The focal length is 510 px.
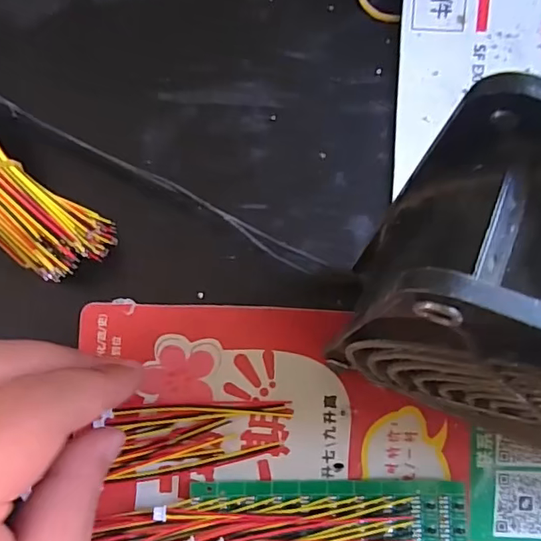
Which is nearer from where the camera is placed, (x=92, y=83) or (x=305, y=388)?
(x=305, y=388)

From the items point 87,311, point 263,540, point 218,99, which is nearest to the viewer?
point 263,540

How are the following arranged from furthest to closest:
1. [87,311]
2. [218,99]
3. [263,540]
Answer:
[218,99] > [87,311] > [263,540]

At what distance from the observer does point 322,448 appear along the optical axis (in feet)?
0.604

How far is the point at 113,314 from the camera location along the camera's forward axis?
0.646 feet

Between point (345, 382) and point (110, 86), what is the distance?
15.2cm

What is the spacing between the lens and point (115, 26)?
0.219 m

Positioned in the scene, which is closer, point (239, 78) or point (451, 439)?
point (451, 439)

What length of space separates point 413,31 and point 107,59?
12.3 cm

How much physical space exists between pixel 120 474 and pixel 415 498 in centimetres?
10.9

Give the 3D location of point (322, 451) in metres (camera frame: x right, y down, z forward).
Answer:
(0.019, 0.068, 0.184)

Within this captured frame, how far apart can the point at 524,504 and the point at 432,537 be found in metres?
0.038

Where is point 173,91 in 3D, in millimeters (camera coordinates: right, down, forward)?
(-39, -71, 216)

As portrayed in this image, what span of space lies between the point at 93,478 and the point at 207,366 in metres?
0.057

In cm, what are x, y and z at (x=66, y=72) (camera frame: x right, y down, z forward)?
(-8.4, -8.0, 22.0)

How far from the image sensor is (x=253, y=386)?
187 mm

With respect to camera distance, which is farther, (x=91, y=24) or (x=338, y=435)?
(x=91, y=24)

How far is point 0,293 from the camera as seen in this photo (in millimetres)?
284

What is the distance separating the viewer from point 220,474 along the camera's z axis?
0.604ft

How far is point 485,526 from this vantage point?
181 mm

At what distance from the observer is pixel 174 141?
212mm

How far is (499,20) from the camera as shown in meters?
0.217

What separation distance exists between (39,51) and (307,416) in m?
0.184
